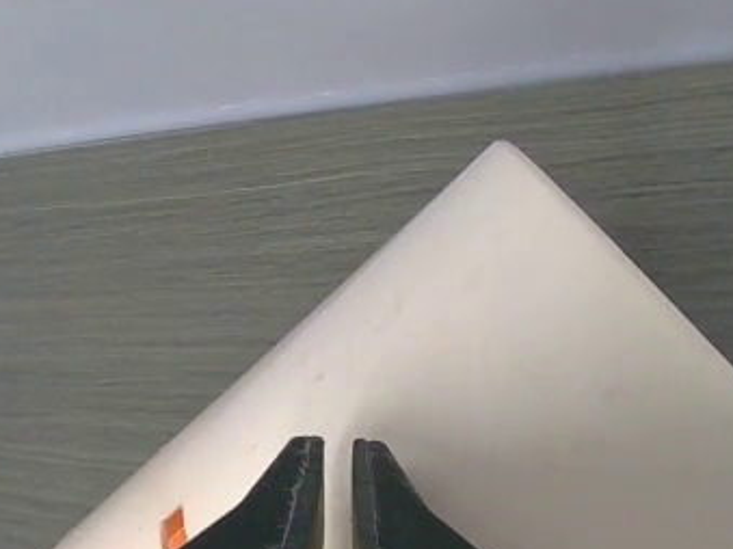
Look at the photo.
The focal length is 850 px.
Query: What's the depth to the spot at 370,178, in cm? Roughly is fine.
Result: 46
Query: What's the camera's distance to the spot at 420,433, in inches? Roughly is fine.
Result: 6
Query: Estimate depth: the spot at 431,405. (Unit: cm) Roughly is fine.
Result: 15
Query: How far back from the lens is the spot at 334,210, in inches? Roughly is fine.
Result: 19
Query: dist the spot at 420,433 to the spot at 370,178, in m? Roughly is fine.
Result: 0.33
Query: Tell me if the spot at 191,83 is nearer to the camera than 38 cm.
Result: No.
